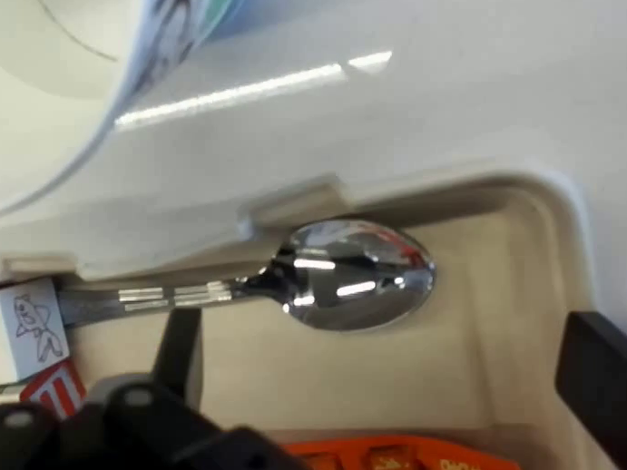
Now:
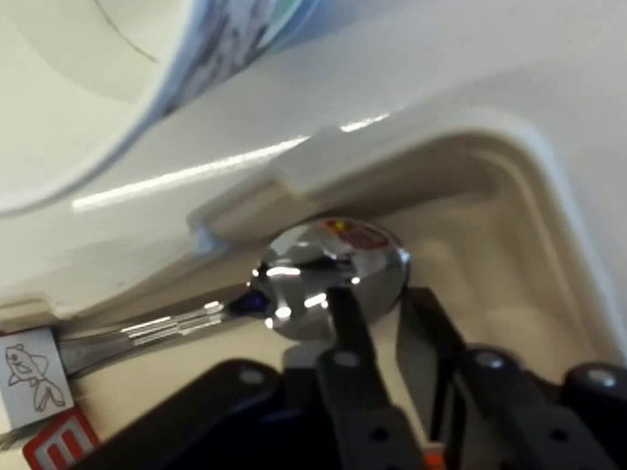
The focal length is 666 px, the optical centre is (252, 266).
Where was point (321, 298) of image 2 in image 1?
moved
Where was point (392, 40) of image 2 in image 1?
[309, 42]
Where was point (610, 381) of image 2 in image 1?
on the gripper
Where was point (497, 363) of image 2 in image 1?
on the gripper
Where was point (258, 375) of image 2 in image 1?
on the gripper
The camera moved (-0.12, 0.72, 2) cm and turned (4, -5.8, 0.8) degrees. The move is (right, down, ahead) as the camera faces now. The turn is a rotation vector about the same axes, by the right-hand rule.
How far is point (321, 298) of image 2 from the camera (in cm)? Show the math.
Same point in image 1: it moved, so can't triangulate
Depth ≈ 17.3 cm
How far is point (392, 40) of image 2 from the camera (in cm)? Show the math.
Same point in image 1: (309, 42)
Lens distortion: small
Without the rotation = (309, 42) rotated by (-4, 5.8, -0.8) degrees = (373, 89)
Disparity in y = 89 - 40 = 49 px
Pixels from centre = 89 - 266 = -177 px
Depth = (focal length × move down - pixels from centre × move ahead) / disparity = (666 × 0.72 - (-177) × 2) / 49 = (479.52 - (-354)) / 49 = 833.52 / 49 = 17.0 cm
